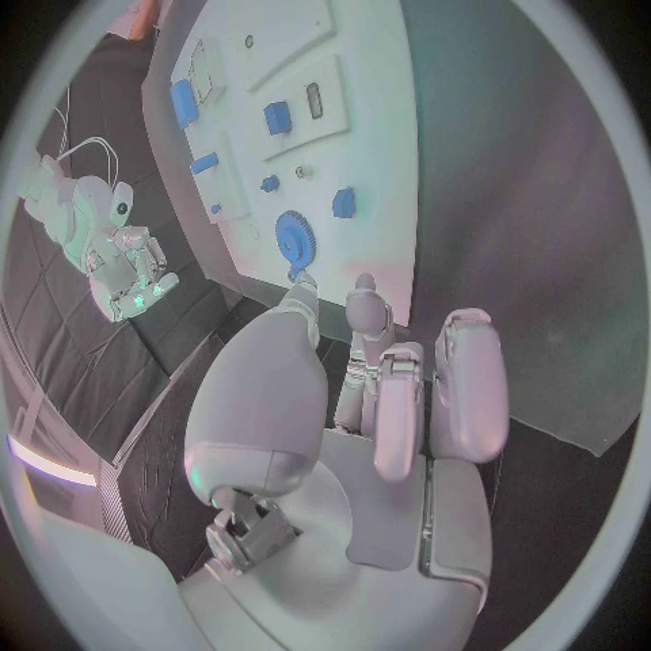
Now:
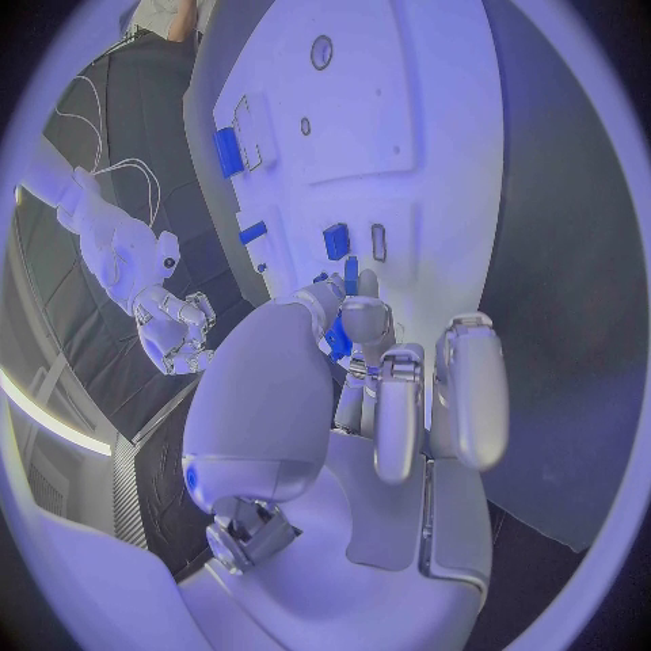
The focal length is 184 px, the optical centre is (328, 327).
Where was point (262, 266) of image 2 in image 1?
[216, 207]
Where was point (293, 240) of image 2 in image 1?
[242, 161]
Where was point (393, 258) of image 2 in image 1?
[326, 109]
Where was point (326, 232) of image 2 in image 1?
[264, 110]
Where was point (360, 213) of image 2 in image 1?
[294, 88]
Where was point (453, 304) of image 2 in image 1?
[390, 130]
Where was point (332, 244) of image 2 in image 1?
[271, 118]
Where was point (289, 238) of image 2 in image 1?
[239, 161]
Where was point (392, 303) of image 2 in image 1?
[335, 167]
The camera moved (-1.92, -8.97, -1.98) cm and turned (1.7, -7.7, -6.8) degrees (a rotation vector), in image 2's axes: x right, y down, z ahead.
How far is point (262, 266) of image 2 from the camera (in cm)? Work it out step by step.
Same point in image 1: (216, 207)
Lens distortion: too large to triangulate
Depth ≈ 30.3 cm
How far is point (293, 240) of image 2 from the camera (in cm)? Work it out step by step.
Same point in image 1: (242, 161)
Lens distortion: too large to triangulate
Depth ≈ 22.6 cm
